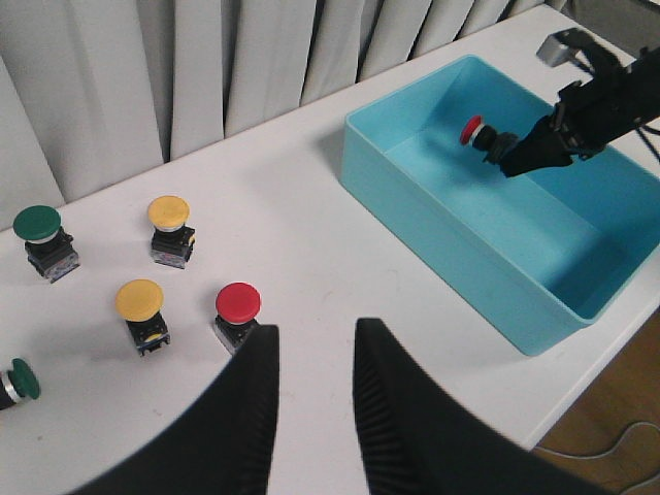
In terms of distance from the camera, does the green button located at 42,235 exceed the table located at 309,237? (yes/no)
No.
depth of the spot at 380,213
Approx. 608 millimeters.
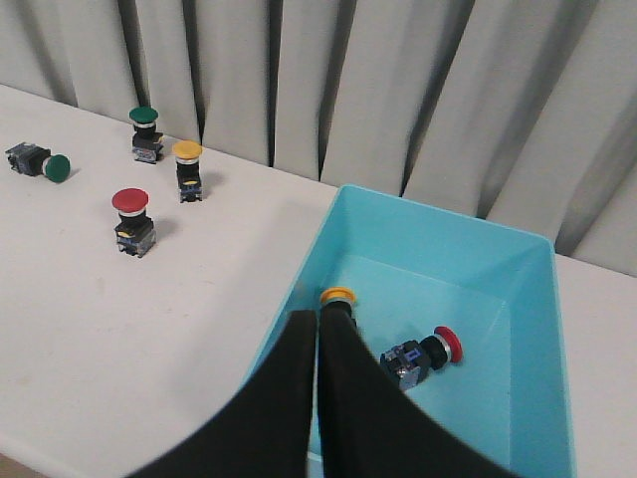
In terms of distance from the camera, does the spot at 576,260 exceed the red-capped button located at 427,353? (yes/no)
Yes.
depth of the yellow-capped button located at 337,300
Approx. 520 millimeters.
